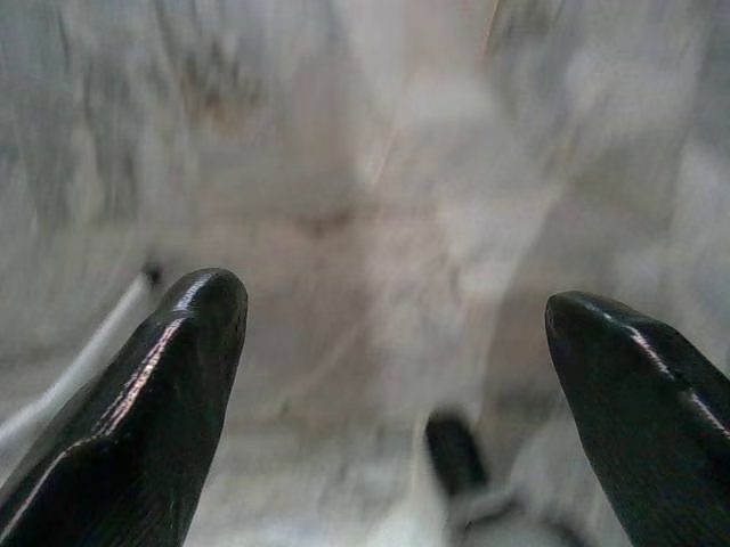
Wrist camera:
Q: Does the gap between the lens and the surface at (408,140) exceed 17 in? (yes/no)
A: yes
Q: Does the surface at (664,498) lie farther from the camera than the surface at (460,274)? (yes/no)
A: no
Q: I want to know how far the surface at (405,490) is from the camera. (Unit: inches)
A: around 24.2 in
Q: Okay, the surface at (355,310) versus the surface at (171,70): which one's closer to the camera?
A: the surface at (355,310)
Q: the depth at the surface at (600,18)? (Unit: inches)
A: around 27.6 in
